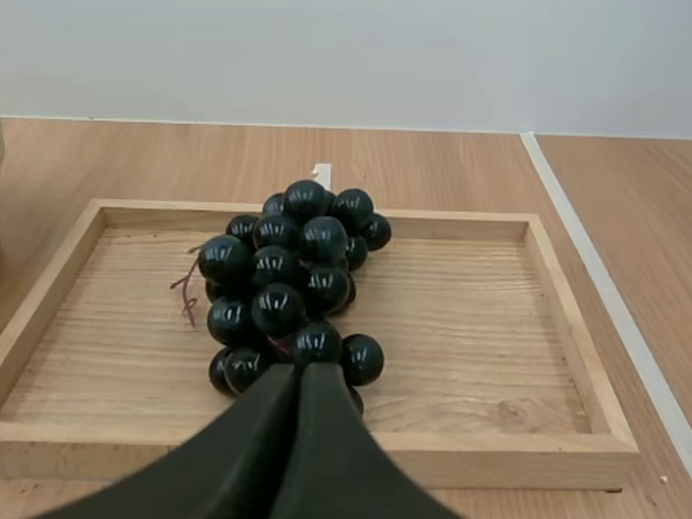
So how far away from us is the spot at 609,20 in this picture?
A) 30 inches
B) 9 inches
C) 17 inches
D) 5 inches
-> C
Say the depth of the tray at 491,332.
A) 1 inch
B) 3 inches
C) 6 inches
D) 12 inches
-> D
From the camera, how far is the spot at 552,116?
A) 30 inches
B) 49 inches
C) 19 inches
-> C
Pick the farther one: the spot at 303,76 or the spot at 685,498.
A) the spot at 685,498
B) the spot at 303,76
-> B
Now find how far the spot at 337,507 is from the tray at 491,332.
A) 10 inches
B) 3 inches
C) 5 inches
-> A
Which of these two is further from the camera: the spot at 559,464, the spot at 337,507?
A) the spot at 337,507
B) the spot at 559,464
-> B
